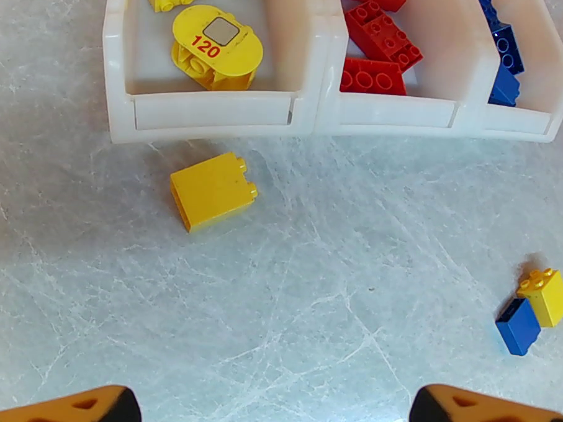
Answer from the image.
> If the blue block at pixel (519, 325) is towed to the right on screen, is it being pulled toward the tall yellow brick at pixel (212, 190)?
No
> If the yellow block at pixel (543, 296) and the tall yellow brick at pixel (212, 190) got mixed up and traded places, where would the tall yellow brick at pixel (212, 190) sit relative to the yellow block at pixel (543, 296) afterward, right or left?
Right
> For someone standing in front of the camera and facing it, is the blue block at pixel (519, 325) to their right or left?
Left
